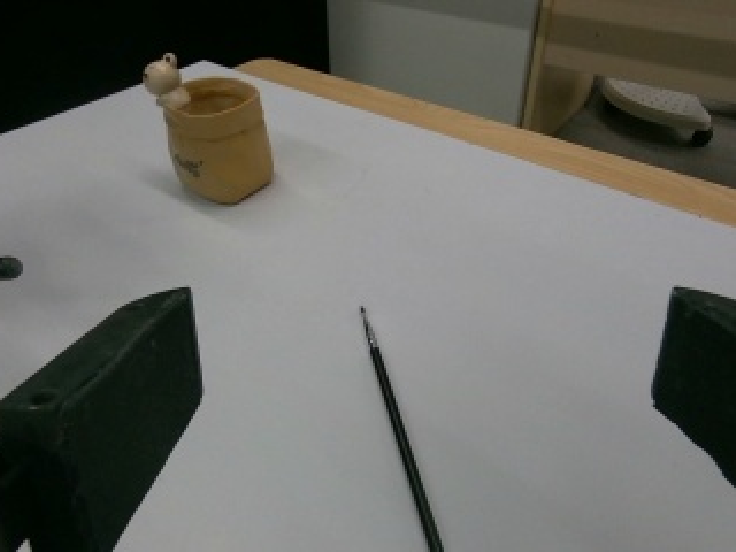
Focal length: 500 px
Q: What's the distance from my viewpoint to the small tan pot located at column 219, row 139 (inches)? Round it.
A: 15
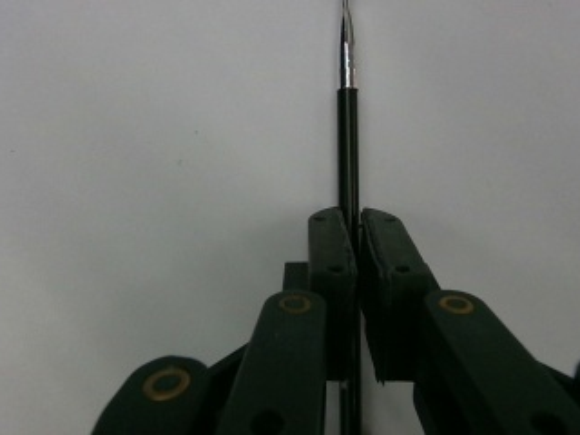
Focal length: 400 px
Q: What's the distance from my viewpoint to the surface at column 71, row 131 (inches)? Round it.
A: 5
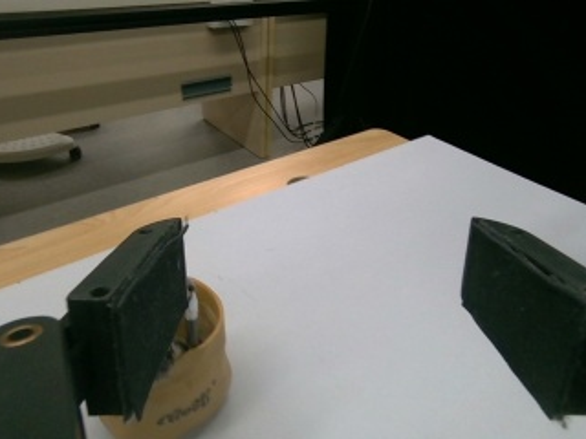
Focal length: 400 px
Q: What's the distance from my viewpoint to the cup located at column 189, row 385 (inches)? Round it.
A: 9
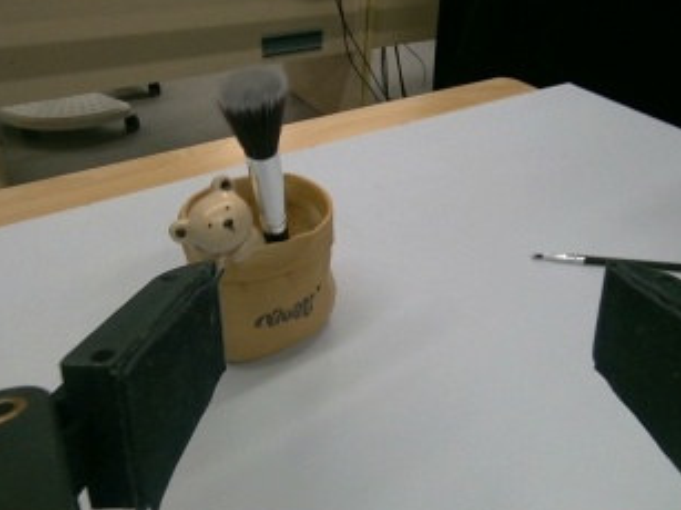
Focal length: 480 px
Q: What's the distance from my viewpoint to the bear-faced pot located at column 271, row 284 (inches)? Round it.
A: 9
